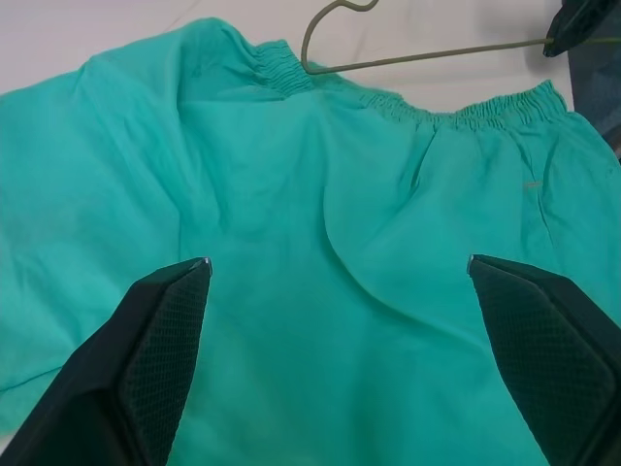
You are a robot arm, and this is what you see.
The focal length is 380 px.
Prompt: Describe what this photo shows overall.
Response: A teal garment with a gathered, elastic-looking waistband is spread over a pale surface and fills most of the view. A thin hanger with a curved hook lies across the top, passing by a black object at the upper right. Two dark gripper fingers reach in from the lower left and lower right.

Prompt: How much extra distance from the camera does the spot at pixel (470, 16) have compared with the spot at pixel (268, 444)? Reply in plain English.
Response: With the spot at pixel (268, 444) set to zero depth, the spot at pixel (470, 16) sits at 24.8 cm.

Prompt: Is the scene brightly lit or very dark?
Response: Brightly lit

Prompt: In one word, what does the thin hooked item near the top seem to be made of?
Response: Metal

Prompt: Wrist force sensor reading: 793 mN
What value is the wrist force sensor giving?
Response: 793 mN

